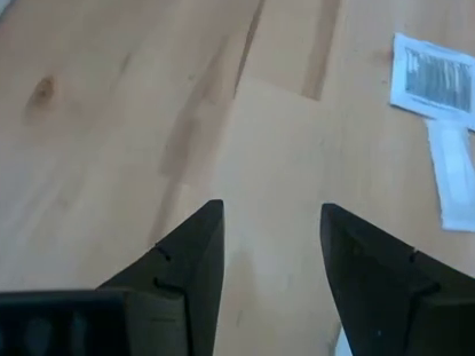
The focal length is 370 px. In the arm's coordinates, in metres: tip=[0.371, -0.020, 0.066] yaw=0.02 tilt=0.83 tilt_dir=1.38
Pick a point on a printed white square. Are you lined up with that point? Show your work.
Printed white square: at (436, 73)
Where the gripper would land, going straight down: (238, 254)
Offset right in the picture ≈ 0.115 m
Offset up in the picture ≈ 0.106 m
Picture right, in the arm's axes = (cos(yaw), sin(yaw)) = (cos(0.02), sin(0.02)) = (1.000, 0.020)
Picture up, in the arm's axes = (-sin(yaw), cos(yaw)) = (-0.020, 1.000)
Move = offset right · picture right + offset up · picture up = 0.115 · (1.000, 0.020) + 0.106 · (-0.020, 1.000) = (0.113, 0.108) m
Target = tip + move = (0.371, -0.020) + (0.113, 0.108) = (0.484, 0.088) m
Length of the move = √(0.113² + 0.108²) = 0.156 m
Lined up (within 0.02 m)? 0.156 ≥ 0.02, so no
